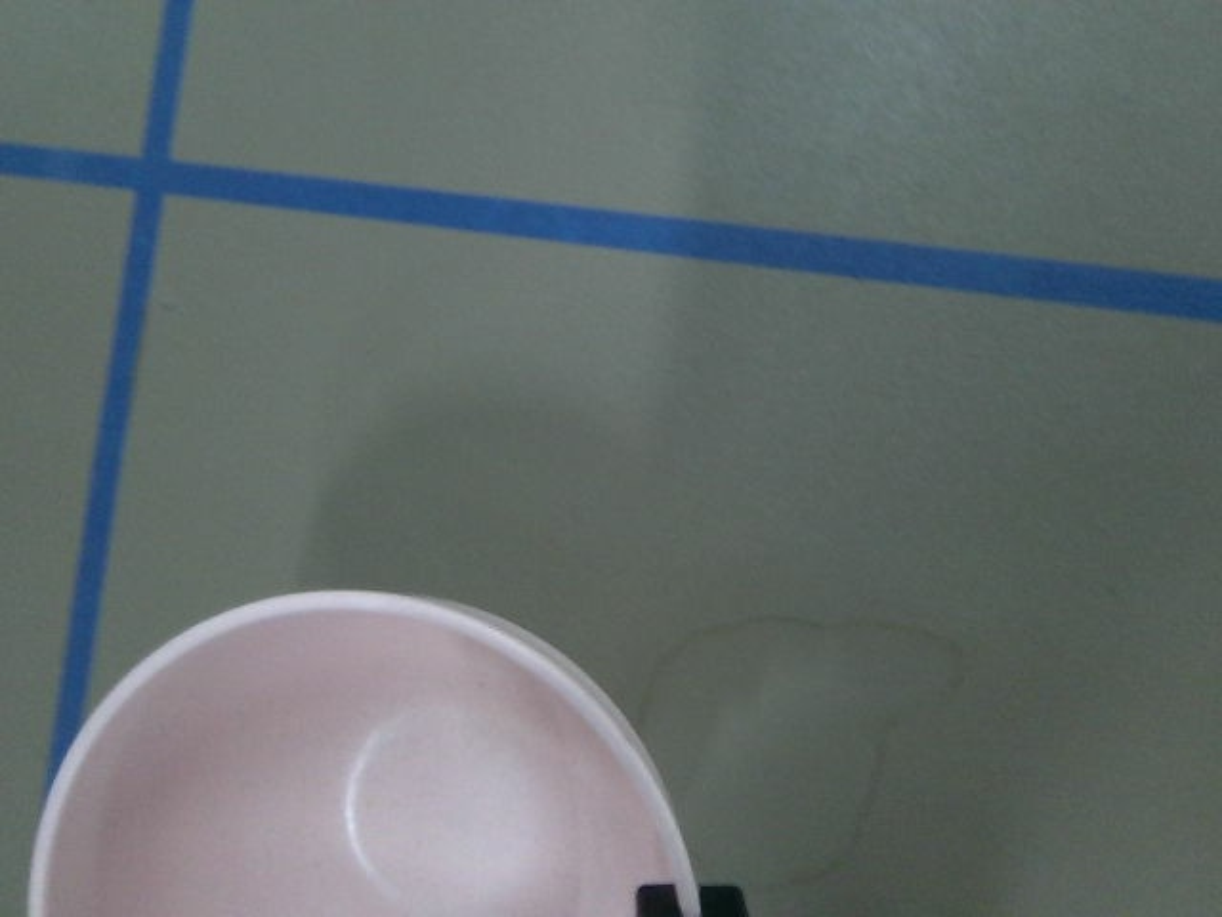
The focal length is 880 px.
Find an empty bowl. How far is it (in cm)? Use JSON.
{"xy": [344, 763], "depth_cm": 20.4}
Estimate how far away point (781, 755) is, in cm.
22.5
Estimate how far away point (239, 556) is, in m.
0.255
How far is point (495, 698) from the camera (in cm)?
19.8
